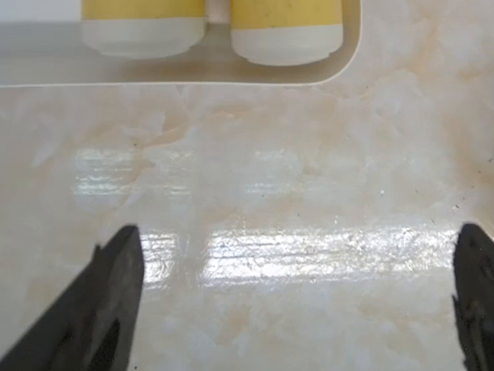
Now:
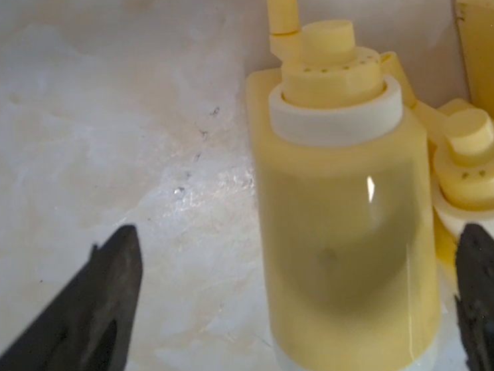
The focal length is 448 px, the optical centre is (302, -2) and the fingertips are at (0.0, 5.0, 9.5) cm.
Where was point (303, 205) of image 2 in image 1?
out of view
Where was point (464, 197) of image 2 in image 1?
out of view
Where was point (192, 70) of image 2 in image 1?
[483, 129]
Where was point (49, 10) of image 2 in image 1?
[414, 63]
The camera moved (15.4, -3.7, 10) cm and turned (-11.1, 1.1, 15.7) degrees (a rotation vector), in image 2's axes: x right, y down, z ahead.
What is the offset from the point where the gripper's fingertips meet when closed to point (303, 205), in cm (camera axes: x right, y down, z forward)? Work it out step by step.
Match in image 1: out of view, so can't triangulate
Depth ≈ 9.9 cm
Right of the camera ≈ 0.0 cm
Down from the camera ≈ 4.3 cm
From the fingertips = (right, down, depth) - fingertips = (0.0, 4.3, 9.9) - (0.0, 5.0, 9.5) = (0.0, -0.7, 0.4) cm
Would the fingertips close on that exact spot? maybe
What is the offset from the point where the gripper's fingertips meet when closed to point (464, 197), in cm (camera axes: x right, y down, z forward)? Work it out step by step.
Match in image 1: out of view, so can't triangulate
Depth ≈ 12.0 cm
Right of the camera ≈ 4.3 cm
Down from the camera ≈ 5.0 cm
From the fingertips = (right, down, depth) - fingertips = (4.3, 5.0, 12.0) - (0.0, 5.0, 9.5) = (4.3, 0.0, 2.5) cm
Would the fingertips close on that exact spot? no
